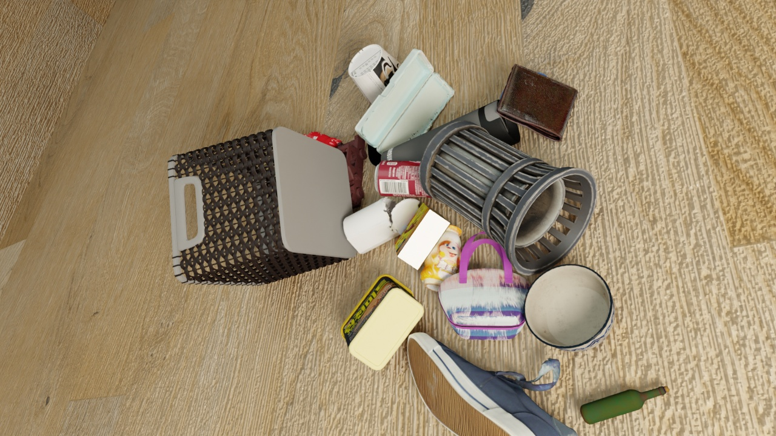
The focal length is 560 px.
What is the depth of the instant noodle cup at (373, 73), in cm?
118.1
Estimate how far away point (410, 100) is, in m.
1.06
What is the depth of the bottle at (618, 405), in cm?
67.4
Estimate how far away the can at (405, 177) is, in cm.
97.2
